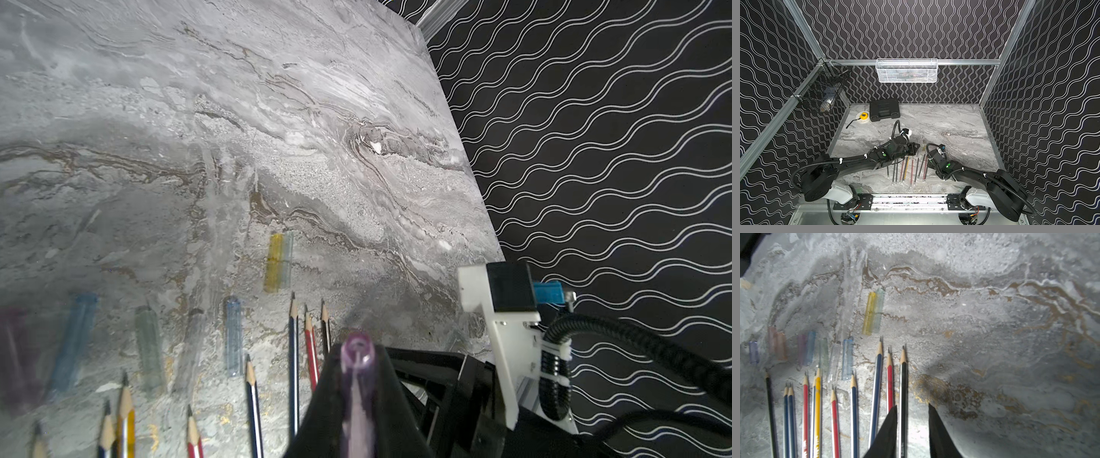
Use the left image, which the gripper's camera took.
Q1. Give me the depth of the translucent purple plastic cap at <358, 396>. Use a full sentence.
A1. The distance between the lens and the translucent purple plastic cap at <358, 396> is 79 millimetres.

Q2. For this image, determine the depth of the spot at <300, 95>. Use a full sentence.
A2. The range from the camera to the spot at <300, 95> is 293 millimetres.

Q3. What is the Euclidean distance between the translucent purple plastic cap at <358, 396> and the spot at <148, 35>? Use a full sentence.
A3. The distance separating the translucent purple plastic cap at <358, 396> and the spot at <148, 35> is roughly 286 millimetres.

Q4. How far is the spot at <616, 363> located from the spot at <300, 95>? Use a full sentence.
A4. The straight-line distance between the spot at <616, 363> and the spot at <300, 95> is 647 millimetres.

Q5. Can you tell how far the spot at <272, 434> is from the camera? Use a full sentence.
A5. In camera coordinates, the spot at <272, 434> has a depth of 182 millimetres.

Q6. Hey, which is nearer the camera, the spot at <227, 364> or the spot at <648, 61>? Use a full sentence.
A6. From the camera's viewpoint, the closer of the spot at <227, 364> and the spot at <648, 61> is the spot at <227, 364>.

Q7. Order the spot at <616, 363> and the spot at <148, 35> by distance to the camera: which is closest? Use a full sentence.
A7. Looking at the spot at <616, 363> and the spot at <148, 35>, what sits nearer the lens is the spot at <148, 35>.

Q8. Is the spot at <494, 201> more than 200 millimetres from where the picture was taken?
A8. yes

